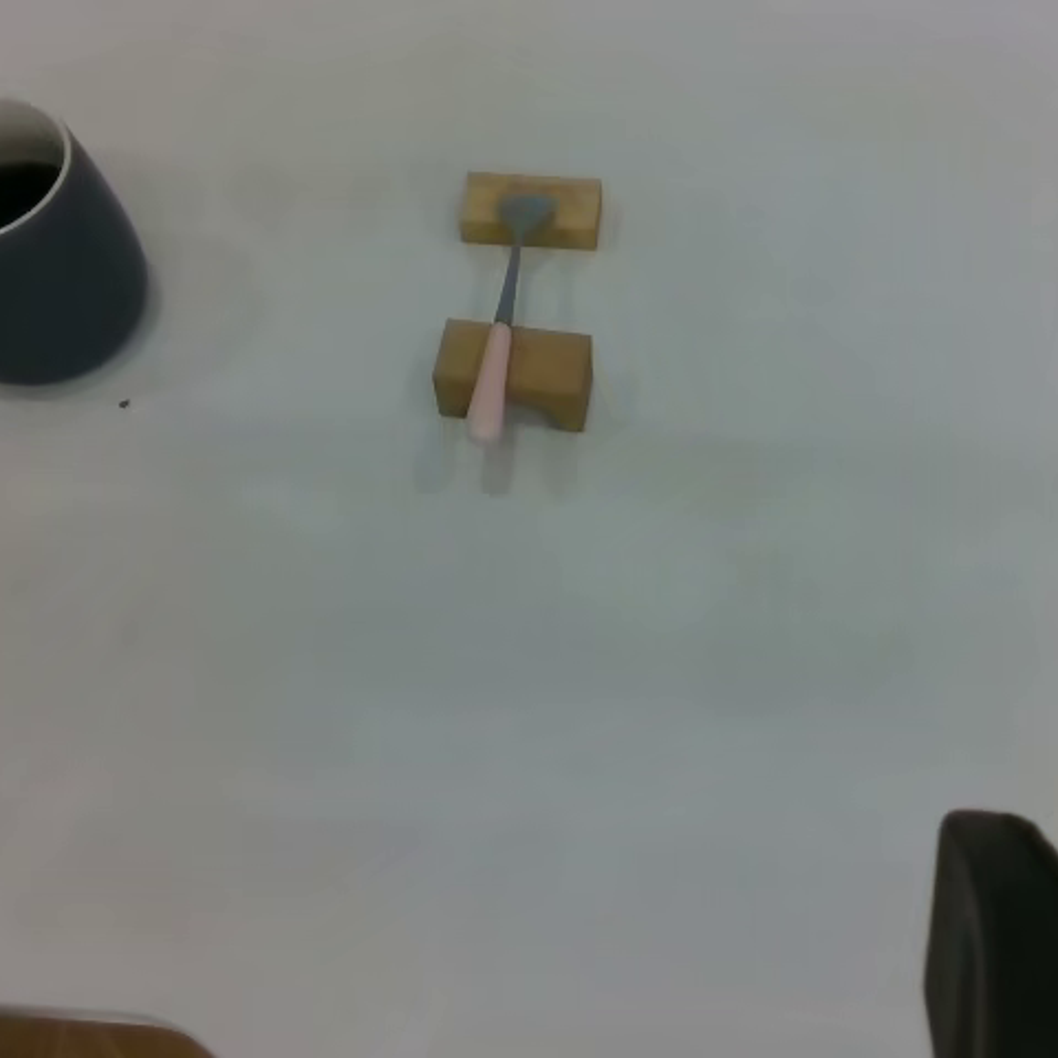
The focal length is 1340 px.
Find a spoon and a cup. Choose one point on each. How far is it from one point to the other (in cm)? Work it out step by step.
Spoon: pixel (497, 331), depth ≈ 53.2 cm
Cup: pixel (18, 254), depth ≈ 49.9 cm
Offset in the image plane ≈ 17.5 cm
Depth offset = 53.2 - 49.9 = 3.3 cm
Straight-line distance = √(offset in the image plane² + depth offset²) = √(17.5² + 3.3²) = 17.8 cm
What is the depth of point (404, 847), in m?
0.467
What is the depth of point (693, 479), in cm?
53.9
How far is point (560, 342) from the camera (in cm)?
53.4
